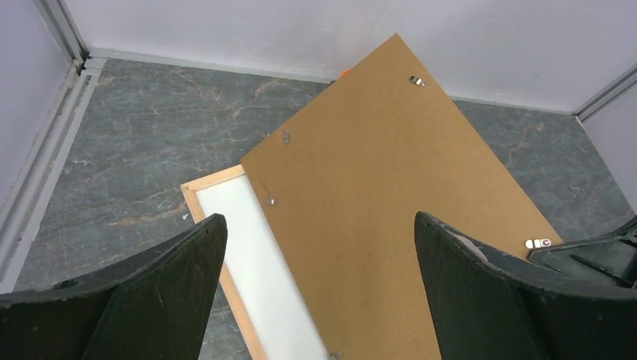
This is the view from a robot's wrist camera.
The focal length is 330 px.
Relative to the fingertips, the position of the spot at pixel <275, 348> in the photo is lower.
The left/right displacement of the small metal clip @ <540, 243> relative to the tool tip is 22.6 cm to the right.
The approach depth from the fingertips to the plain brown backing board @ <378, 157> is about 20.7 cm.
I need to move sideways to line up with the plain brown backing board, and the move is 7.4 cm to the right.
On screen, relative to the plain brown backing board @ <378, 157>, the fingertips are lower.
